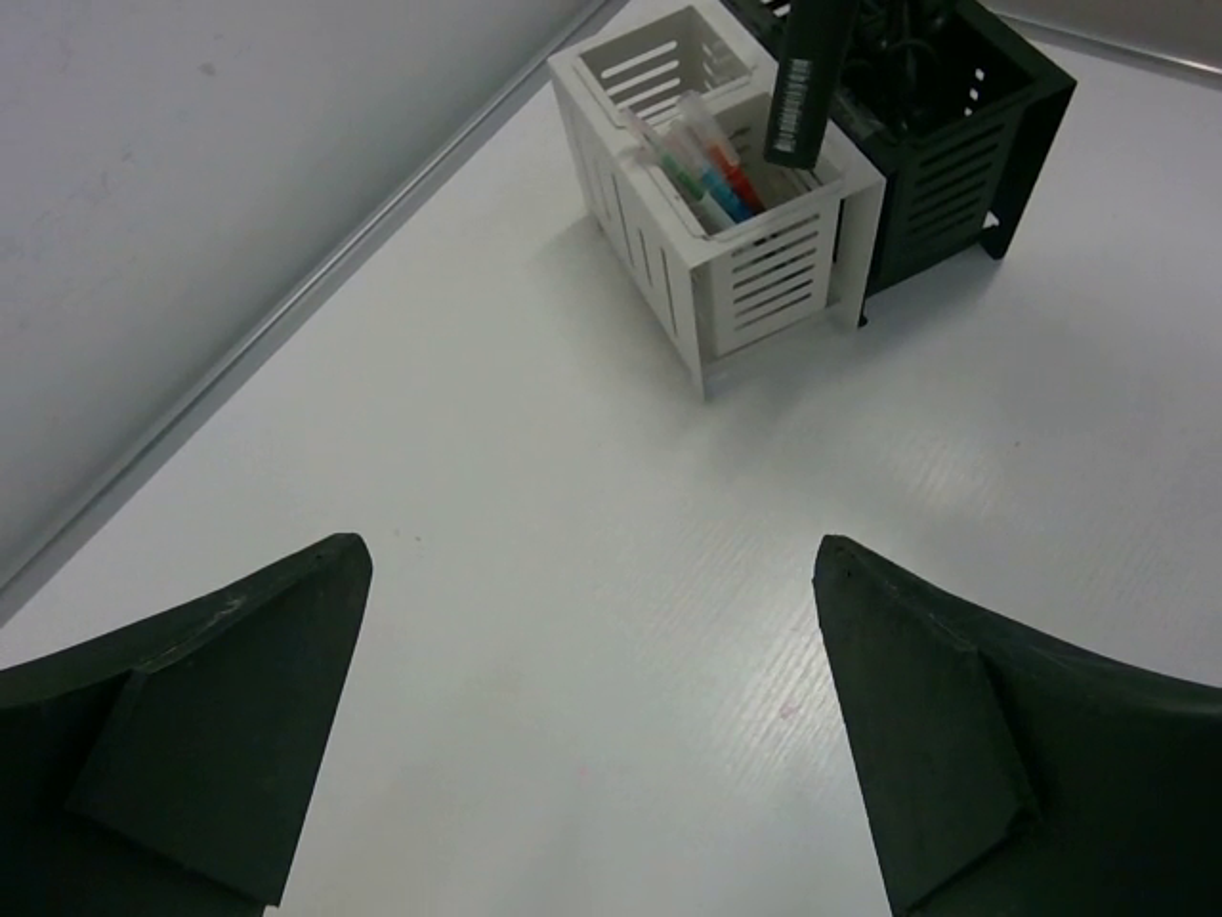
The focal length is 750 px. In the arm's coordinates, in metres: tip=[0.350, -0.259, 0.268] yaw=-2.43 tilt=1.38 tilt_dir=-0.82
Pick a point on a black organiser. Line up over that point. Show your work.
Black organiser: at (961, 163)
Going straight down, the gripper lands at: (700, 741)
Offset right in the image ≈ 0.161 m
Offset up in the image ≈ 0.268 m
Image right, in the arm's axes = (cos(yaw), sin(yaw)) = (cos(-2.43), sin(-2.43)) = (-0.757, -0.653)
Image up, in the arm's axes = (-sin(yaw), cos(yaw)) = (0.653, -0.757)
Move = offset right × image right + offset up × image up = 0.161 × (-0.757, -0.653) + 0.268 × (0.653, -0.757) = (0.053, -0.308) m
Goal = tip + move = (0.350, -0.259) + (0.053, -0.308) = (0.403, -0.567) m
Length of the move = √(0.053² + (-0.308)²) = 0.313 m
Lined up before moving (within 0.02 m)? 0.313 ≥ 0.02, so no
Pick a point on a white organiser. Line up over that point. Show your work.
White organiser: at (791, 266)
Going straight down, the gripper lands at: (700, 741)
Offset right in the image ≈ 0.069 m
Offset up in the image ≈ 0.228 m
Image right, in the arm's axes = (cos(yaw), sin(yaw)) = (cos(-2.43), sin(-2.43)) = (-0.757, -0.653)
Image up, in the arm's axes = (-sin(yaw), cos(yaw)) = (0.653, -0.757)
Move = offset right × image right + offset up × image up = 0.069 × (-0.757, -0.653) + 0.228 × (0.653, -0.757) = (0.097, -0.218) m
Goal = tip + move = (0.350, -0.259) + (0.097, -0.218) = (0.447, -0.477) m
Length of the move = √(0.097² + (-0.218)²) = 0.239 m
Lined up before moving (within 0.02 m)? 0.239 ≥ 0.02, so no
